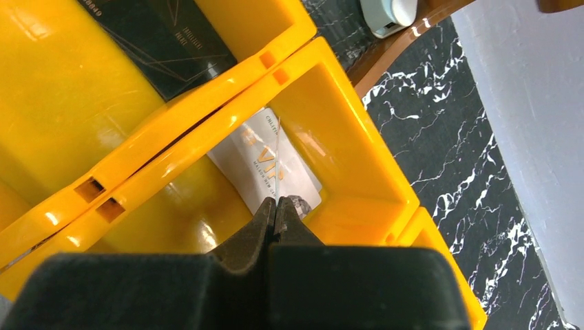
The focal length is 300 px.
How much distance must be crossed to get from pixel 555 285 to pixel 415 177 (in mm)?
372

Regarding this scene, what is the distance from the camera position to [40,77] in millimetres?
154

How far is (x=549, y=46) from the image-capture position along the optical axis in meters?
0.32

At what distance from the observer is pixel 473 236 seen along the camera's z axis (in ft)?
1.16

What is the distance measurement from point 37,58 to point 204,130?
11.0cm

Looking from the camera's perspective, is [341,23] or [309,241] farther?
[341,23]

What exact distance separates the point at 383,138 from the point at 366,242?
13.5 cm

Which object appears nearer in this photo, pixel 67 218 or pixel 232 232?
pixel 67 218

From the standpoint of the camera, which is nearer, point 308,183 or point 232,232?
point 232,232

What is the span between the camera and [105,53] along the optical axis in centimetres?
16.7

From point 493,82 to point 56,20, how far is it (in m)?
0.43

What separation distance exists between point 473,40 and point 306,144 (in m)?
0.28

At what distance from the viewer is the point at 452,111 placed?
336mm

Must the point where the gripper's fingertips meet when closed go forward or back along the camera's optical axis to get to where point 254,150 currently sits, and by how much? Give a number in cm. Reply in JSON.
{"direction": "forward", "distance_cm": 6.1}

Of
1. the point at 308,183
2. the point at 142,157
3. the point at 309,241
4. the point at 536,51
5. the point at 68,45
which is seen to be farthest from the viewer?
the point at 536,51

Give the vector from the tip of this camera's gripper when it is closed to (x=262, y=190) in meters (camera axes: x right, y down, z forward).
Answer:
(-0.014, -0.002, 0.065)

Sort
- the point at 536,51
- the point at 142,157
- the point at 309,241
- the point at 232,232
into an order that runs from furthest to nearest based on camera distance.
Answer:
the point at 536,51, the point at 232,232, the point at 142,157, the point at 309,241

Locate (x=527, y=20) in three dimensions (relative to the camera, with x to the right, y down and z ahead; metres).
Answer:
(0.251, -0.158, 0.315)

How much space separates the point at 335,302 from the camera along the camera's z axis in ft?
0.10

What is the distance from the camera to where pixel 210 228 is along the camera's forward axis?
0.643 ft

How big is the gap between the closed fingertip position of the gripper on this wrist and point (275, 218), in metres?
0.04

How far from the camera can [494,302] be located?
0.38 metres

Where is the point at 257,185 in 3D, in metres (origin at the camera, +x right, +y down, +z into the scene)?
(-0.025, 0.013, 0.212)

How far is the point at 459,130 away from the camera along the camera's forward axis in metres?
0.34

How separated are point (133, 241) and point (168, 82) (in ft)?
0.32

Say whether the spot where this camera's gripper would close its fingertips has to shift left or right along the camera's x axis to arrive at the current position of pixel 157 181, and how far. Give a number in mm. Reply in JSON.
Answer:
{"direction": "left", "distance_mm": 43}

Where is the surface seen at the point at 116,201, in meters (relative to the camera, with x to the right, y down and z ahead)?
(-0.062, 0.012, 0.104)
